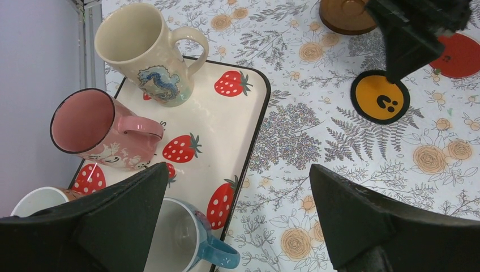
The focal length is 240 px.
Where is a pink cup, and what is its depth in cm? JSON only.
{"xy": [90, 118], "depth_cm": 33.3}
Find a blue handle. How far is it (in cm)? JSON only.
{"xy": [221, 254], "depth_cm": 24.9}
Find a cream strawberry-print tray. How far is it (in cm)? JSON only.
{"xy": [212, 124], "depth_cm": 39.4}
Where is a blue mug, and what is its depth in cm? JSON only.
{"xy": [185, 243], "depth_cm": 33.4}
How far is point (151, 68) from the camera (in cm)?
30.9
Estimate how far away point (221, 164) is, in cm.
37.0
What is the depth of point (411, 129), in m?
0.34
